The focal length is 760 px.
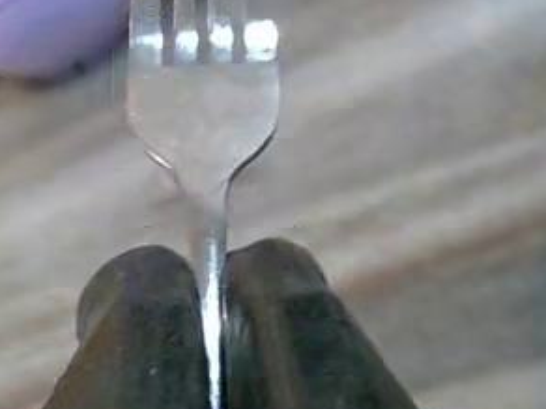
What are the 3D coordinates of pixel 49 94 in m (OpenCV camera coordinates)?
(-0.104, -0.051, 0.344)

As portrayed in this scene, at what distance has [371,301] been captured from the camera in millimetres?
165

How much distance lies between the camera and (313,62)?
251 mm

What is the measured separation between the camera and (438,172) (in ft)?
0.617

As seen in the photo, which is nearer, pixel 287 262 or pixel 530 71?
pixel 287 262

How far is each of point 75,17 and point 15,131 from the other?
2.22 inches

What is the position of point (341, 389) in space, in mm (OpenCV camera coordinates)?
(6, 16, 67)

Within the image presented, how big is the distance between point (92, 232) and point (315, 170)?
77 mm

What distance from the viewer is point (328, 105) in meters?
0.231

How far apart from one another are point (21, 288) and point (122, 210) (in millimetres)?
41

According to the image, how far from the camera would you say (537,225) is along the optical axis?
16.3cm

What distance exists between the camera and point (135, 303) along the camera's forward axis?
3.09 inches

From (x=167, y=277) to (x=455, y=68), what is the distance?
0.498 ft

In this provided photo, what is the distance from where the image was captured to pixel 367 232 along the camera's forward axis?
182 millimetres

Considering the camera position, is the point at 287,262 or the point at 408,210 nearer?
the point at 287,262

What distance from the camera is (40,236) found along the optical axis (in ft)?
0.819

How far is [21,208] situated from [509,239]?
17.9 centimetres

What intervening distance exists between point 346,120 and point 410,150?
28mm

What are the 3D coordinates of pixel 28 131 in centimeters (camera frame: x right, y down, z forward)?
(-10.6, -3.2, 32.0)

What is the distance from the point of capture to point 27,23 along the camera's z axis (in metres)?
0.320
